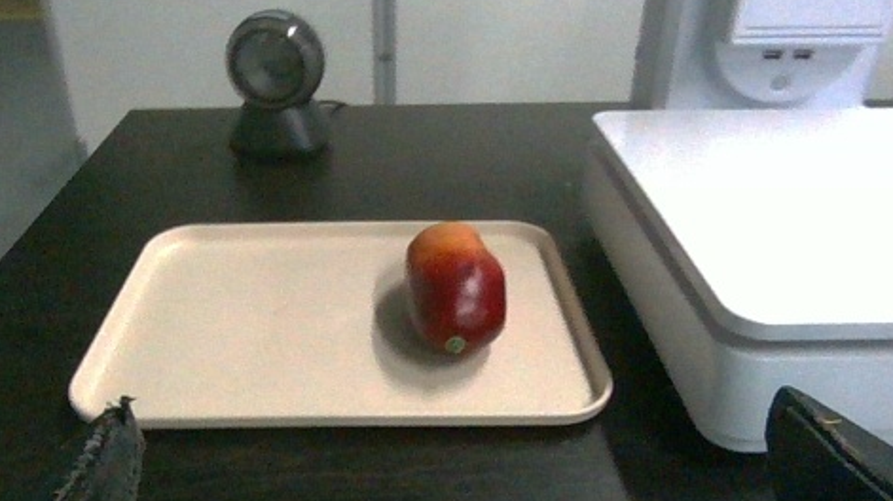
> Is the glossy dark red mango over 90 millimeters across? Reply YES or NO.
NO
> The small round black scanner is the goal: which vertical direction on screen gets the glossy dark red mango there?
up
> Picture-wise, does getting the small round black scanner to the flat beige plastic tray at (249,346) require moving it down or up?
down
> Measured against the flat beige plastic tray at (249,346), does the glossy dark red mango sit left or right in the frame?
right
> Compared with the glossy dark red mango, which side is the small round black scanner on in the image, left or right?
left
